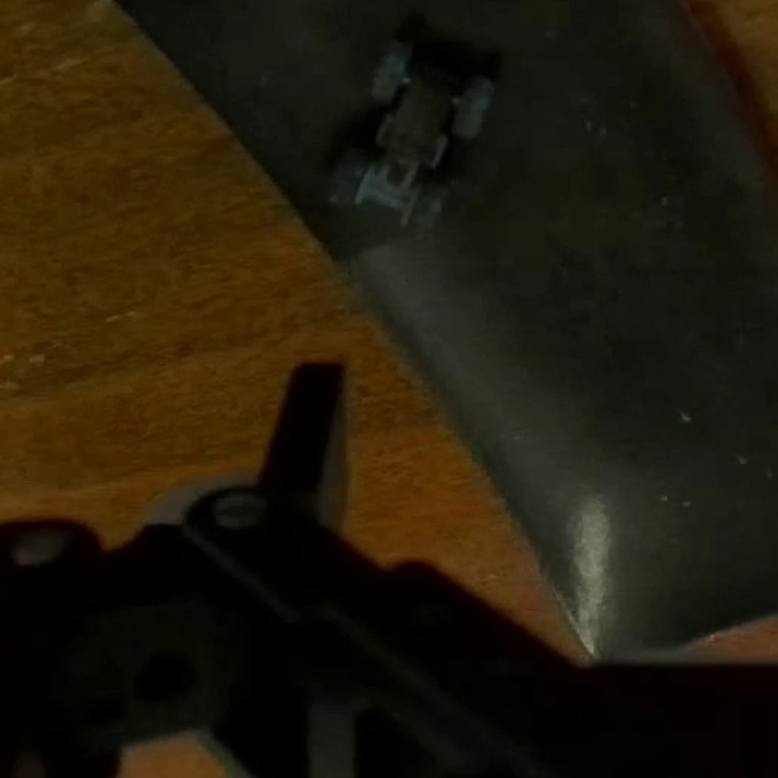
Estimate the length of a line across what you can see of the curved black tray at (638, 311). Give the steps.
Physical size ≈ 10.1 cm
Opposite edges: (340, 268), (685, 0)
Size in pixels = √((685 - 340)² + (268 - 0)²) = 437 px
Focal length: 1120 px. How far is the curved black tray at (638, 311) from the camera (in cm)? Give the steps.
Distance = focal length · physical size / size in pixels = 1120 · 10.1 / 437 = 25.9 cm
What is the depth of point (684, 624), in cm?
29.7
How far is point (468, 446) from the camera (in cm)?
29.2
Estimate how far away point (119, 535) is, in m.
0.363
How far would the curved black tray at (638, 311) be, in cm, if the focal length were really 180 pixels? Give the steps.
Distance = focal length · physical size / size in pixels = 180 · 10.1 / 437 = 4.2 cm
